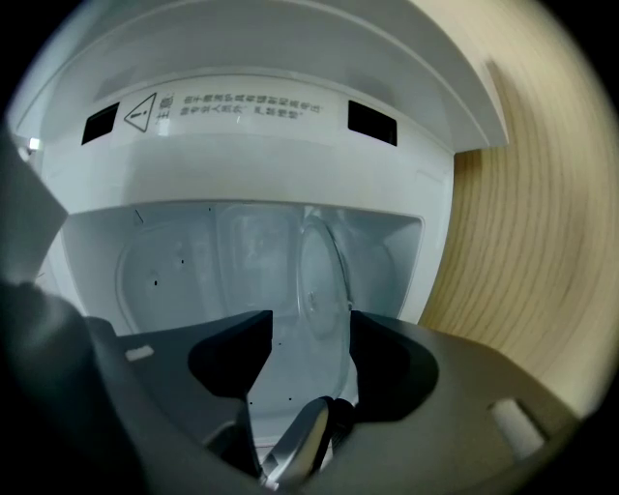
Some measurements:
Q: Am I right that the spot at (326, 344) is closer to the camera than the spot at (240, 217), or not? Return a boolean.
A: True
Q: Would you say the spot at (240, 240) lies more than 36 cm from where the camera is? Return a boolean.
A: False
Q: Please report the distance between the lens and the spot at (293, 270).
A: 33.5 cm.
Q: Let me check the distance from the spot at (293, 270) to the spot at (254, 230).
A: 12.5 cm.
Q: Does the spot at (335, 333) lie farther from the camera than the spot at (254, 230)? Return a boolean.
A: False
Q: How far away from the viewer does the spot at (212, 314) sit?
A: 23.7 cm.
